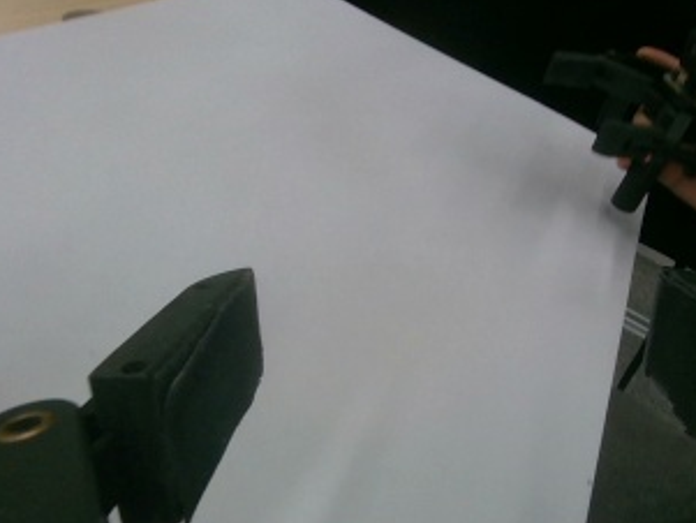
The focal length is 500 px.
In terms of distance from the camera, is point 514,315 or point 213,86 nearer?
point 514,315

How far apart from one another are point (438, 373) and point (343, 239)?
111 mm

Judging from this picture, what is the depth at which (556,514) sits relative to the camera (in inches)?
9.66

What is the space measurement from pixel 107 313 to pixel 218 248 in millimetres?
71

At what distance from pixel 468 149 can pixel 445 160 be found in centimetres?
3.7

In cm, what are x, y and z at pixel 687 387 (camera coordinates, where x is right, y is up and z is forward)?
(5.6, -2.1, 7.7)

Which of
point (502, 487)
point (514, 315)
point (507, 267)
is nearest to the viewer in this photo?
point (502, 487)

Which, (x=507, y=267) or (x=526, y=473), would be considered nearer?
(x=526, y=473)

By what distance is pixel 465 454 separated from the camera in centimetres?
25.7

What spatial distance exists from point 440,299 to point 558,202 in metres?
0.185

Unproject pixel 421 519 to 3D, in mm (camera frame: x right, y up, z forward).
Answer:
(35, -121, 231)

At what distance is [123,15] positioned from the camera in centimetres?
46.0

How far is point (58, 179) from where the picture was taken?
1.051 ft

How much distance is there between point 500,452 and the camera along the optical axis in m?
0.262

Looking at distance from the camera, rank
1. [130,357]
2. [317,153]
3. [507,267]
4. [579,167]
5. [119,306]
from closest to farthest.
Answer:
[130,357]
[119,306]
[507,267]
[317,153]
[579,167]

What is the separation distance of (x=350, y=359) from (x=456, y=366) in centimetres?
6.5

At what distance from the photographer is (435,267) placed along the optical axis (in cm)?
34.4

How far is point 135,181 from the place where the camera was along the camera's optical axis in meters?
0.334

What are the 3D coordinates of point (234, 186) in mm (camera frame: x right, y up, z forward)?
(-75, 51, 351)

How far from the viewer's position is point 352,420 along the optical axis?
0.257 m

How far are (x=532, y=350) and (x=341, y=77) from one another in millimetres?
314

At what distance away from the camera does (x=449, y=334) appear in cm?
30.8

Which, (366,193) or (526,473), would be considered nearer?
(526,473)
